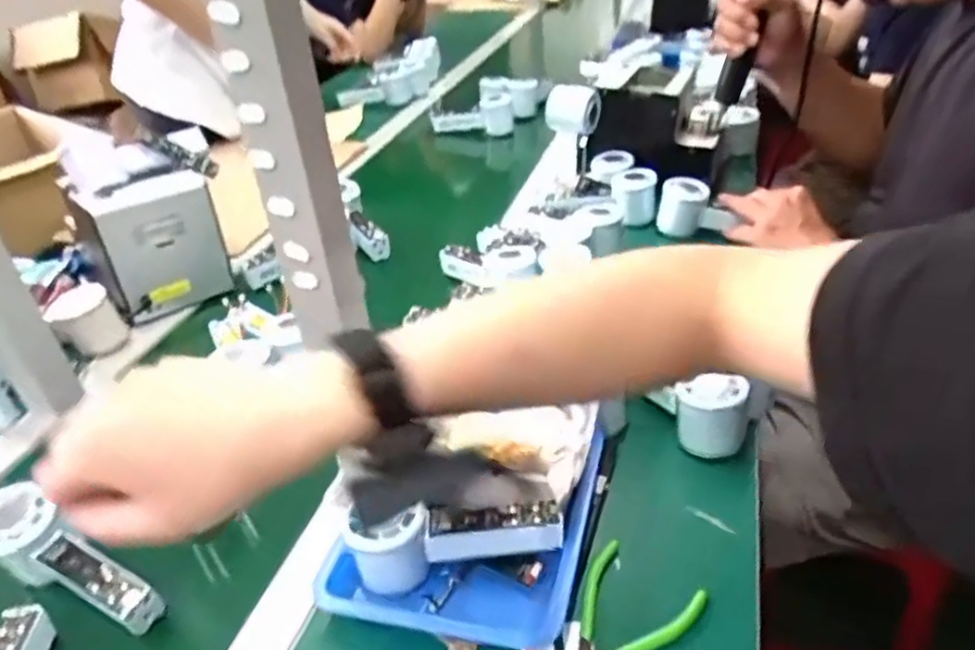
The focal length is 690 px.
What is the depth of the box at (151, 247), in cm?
78.9
